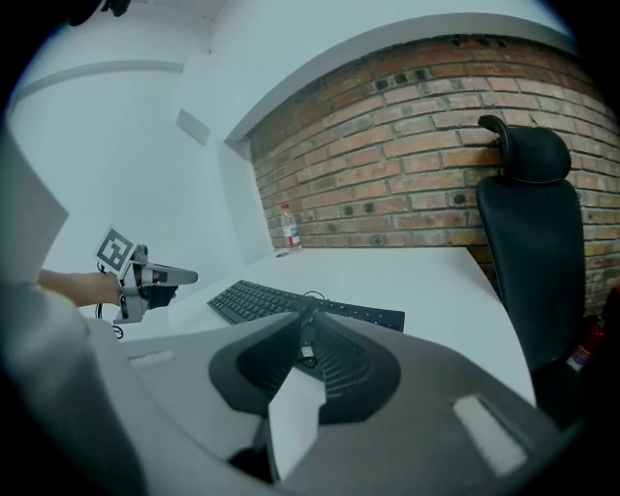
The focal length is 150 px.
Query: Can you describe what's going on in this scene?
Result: A white desk stands against a brick wall, with a black keyboard and a clear plastic bottle on it and a black office chair to the right. On the left, an arm reaches in beside a grey gripper-like device that carries a square black-and-white marker. Part of the device holding the camera fills the bottom of the view.
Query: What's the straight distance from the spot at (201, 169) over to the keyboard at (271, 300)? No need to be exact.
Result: Approx. 86 cm
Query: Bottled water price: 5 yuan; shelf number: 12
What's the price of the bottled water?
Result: The bottled water costs 5 yuan.
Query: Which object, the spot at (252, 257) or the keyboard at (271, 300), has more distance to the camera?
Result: The spot at (252, 257)
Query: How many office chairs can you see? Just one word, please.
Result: One
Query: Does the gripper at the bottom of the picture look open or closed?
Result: It's hard to tell for sure from this view whether the gripper is open or closed.
